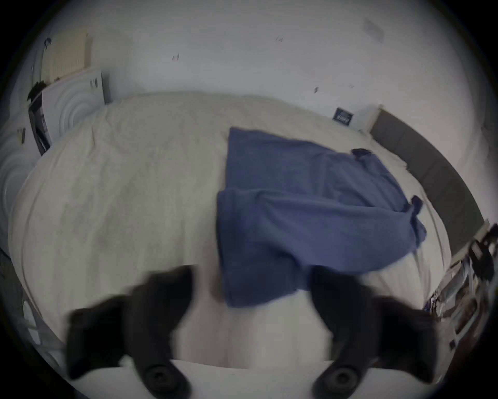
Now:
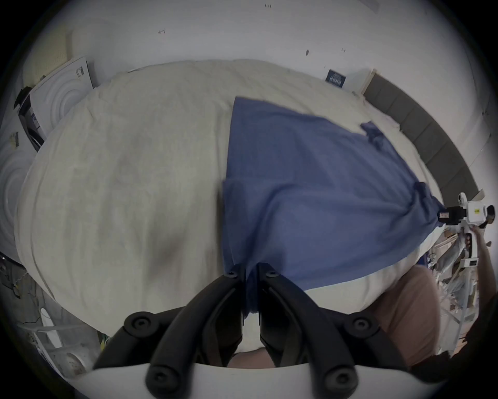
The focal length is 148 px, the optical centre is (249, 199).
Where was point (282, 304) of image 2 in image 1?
on the gripper
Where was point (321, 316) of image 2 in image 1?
on the gripper
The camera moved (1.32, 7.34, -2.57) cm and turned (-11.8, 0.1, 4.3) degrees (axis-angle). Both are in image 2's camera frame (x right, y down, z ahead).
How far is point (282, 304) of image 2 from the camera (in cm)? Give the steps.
In image 1: it moves with the camera, so can't triangulate
Depth by eye ≈ 6.0 cm
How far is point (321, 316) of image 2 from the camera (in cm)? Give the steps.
In image 1: it moves with the camera, so can't triangulate
Depth by eye ≈ 4.6 cm
